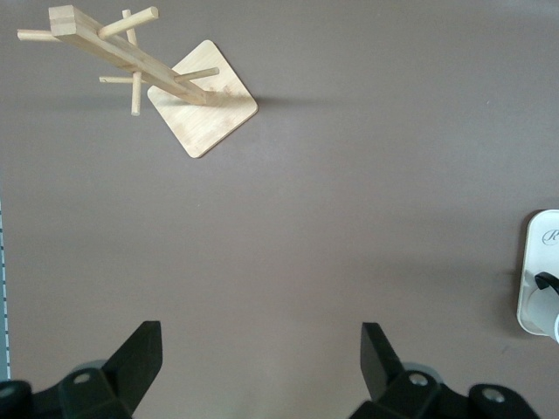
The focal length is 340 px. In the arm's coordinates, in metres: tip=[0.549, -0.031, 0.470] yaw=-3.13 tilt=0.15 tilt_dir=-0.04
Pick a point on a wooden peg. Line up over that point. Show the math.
Wooden peg: pixel (148, 15)
Spot straight below the gripper: (314, 225)
Error right in the picture ≈ -0.123 m
Error up in the picture ≈ 0.227 m
Picture right, in the arm's axes = (cos(yaw), sin(yaw)) = (cos(-3.13), sin(-3.13)) = (-1.000, -0.012)
Picture up, in the arm's axes = (-sin(yaw), cos(yaw)) = (0.012, -1.000)
Move = error right × picture right + error up × picture up = -0.123 × (-1.000, -0.012) + 0.227 × (0.012, -1.000) = (0.126, -0.226) m
Goal = tip + move = (0.549, -0.031) + (0.126, -0.226) = (0.675, -0.257) m
Distance to move = √(0.126² + (-0.226)²) = 0.259 m
Lined up before moving (within 0.02 m)? 0.259 ≥ 0.02, so no
